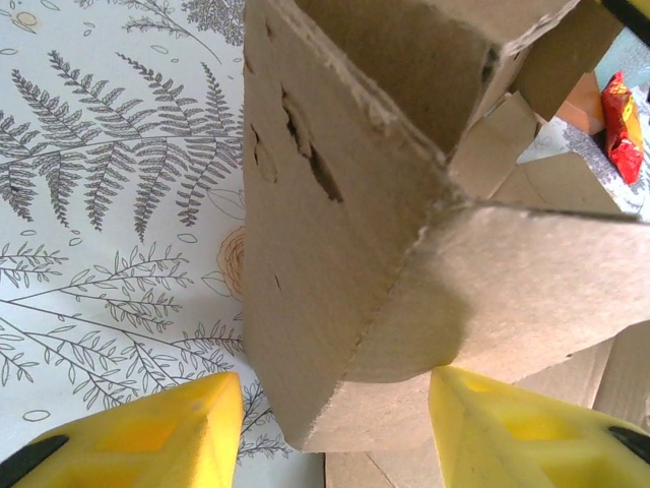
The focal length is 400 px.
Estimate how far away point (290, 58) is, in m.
0.062
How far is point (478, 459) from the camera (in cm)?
6.5
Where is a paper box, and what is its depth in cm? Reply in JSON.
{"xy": [387, 273], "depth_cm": 6.0}
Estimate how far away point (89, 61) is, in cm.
19.6
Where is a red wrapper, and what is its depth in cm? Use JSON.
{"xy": [624, 144], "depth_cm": 40.8}
